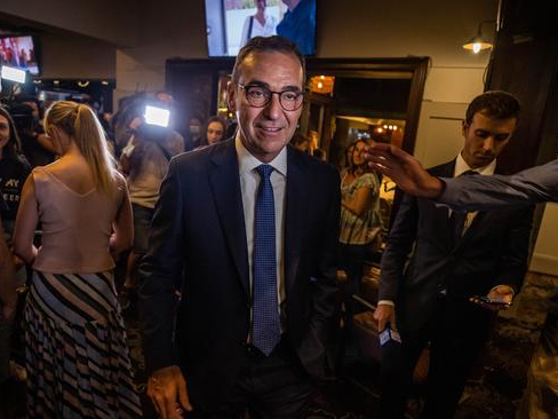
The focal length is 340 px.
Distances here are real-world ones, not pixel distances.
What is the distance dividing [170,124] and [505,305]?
3.85 meters

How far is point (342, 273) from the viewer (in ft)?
8.41

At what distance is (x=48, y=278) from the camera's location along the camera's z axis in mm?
1672

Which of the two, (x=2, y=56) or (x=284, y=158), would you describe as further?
(x=2, y=56)

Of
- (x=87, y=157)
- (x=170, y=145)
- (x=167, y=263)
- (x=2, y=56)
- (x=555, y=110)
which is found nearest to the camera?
(x=167, y=263)

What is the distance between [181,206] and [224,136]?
2917mm

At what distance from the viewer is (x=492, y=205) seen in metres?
1.25

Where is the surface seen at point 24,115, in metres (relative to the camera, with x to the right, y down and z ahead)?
(-2.76, -1.02, 3.64)

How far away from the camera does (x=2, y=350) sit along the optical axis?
1.58 m

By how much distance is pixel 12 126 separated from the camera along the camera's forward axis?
2463 millimetres

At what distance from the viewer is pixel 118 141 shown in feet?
13.5

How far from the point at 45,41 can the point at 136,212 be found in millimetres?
8778

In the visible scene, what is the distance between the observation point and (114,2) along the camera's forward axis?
596cm

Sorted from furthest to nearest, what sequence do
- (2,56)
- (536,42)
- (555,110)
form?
(2,56) → (555,110) → (536,42)

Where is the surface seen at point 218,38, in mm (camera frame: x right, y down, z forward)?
(-932, -2646, 5286)

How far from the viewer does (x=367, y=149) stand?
3.93 feet

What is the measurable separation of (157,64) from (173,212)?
6029mm

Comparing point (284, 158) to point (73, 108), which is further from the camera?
point (73, 108)

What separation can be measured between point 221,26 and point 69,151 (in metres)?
4.25

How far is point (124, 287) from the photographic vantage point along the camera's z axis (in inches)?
141

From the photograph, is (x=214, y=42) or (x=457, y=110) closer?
(x=457, y=110)

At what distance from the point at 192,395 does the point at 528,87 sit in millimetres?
3064

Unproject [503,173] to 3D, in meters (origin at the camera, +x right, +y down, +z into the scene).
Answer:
(1.21, -0.19, 1.89)
